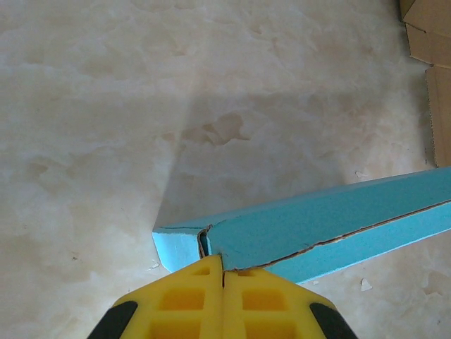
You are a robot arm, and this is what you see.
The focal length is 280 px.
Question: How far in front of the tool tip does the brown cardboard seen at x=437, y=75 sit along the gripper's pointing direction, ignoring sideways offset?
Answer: I'd say 31.7 centimetres.

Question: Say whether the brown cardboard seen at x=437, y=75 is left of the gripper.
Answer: No

